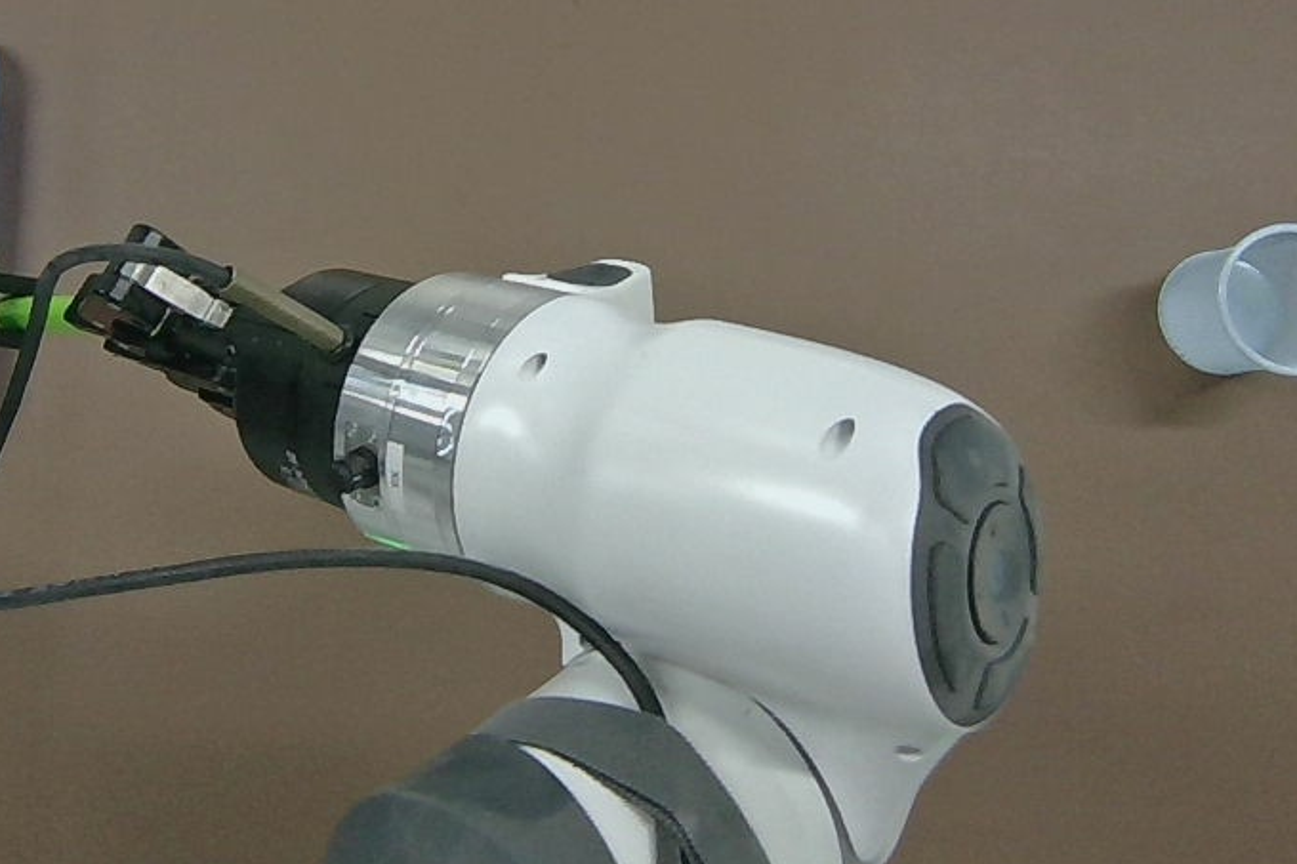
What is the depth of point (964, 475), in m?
0.294
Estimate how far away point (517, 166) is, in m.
0.891
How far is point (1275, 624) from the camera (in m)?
0.853
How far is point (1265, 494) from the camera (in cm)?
85.8
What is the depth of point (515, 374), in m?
0.346
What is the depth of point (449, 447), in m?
0.346
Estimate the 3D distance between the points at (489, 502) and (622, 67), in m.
0.591
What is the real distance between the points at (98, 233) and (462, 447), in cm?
61.6
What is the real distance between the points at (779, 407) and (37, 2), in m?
0.750
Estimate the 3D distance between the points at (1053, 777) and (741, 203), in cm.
42.1
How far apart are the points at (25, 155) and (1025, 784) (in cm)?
77.6
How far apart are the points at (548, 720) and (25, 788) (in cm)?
64.3
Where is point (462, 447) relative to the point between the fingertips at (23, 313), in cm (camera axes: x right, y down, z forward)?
20.4, 2.4, -21.1
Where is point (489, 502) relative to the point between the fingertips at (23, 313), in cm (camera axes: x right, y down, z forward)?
21.2, 3.8, -21.5
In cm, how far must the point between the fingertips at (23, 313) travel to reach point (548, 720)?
33.7
